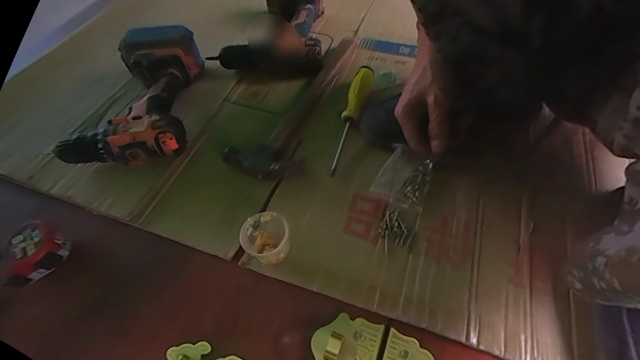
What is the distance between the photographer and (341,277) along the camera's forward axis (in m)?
0.356

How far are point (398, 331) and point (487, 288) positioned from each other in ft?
0.354

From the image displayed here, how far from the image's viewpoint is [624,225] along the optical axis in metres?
0.285

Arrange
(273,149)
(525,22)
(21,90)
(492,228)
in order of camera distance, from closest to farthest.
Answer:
(525,22), (492,228), (273,149), (21,90)

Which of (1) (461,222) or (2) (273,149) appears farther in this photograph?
(2) (273,149)

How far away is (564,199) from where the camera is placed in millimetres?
400

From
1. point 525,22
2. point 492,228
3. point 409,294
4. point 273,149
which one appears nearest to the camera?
point 525,22

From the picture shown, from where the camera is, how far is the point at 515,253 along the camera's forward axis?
364 mm

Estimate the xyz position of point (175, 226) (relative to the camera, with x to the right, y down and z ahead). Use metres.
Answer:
(-0.177, 0.057, 0.391)

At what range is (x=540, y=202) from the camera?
0.400 meters

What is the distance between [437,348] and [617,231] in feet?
0.637

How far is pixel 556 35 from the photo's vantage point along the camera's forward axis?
0.907ft

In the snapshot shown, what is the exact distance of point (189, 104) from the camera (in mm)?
503

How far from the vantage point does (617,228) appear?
0.949 ft

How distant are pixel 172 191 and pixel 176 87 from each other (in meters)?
0.181

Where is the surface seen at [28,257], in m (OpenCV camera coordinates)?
(-0.306, 0.081, 0.334)

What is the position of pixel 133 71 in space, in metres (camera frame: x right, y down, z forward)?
(-0.280, -0.163, 0.481)

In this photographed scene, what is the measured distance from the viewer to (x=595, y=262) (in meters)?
0.260

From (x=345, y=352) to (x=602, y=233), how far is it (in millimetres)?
268

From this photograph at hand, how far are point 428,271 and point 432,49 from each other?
9.89 inches

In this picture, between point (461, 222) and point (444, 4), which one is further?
point (461, 222)

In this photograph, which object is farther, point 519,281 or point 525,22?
point 519,281

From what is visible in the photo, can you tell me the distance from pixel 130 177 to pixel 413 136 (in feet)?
1.207
